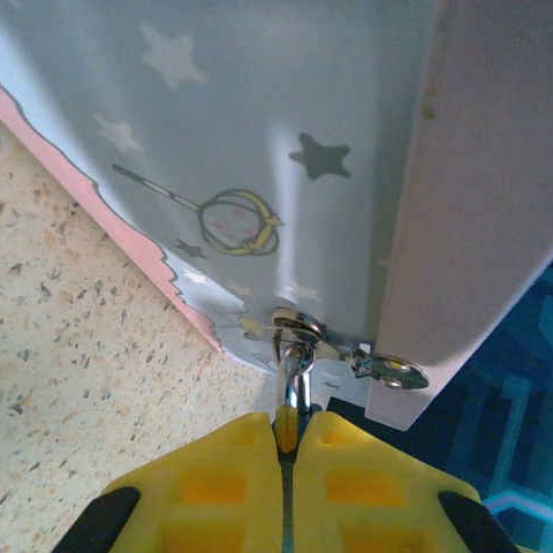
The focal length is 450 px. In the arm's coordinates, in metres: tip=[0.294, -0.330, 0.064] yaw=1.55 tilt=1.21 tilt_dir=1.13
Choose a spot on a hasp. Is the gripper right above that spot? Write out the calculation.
Hasp: at (298, 331)
Where the gripper would land: (84, 353)
Offset right in the image: about 0.022 m
Offset up in the image: about 0.006 m
Image right, in the arm's axes = (cos(yaw), sin(yaw)) = (cos(1.55), sin(1.55)) = (0.021, 1.000)
Image up, in the arm's axes = (-sin(yaw), cos(yaw)) = (-1.000, 0.021)
Move = offset right * image right + offset up * image up = 0.022 * (0.021, 1.000) + 0.006 * (-1.000, 0.021) = (-0.006, 0.022) m
Target = tip + move = (0.294, -0.330) + (-0.006, 0.022) = (0.288, -0.308) m
Distance to move = sqrt((-0.006)^2 + 0.022^2) = 0.023 m
Lined up (within 0.02 m)? 0.023 >= 0.02, so no
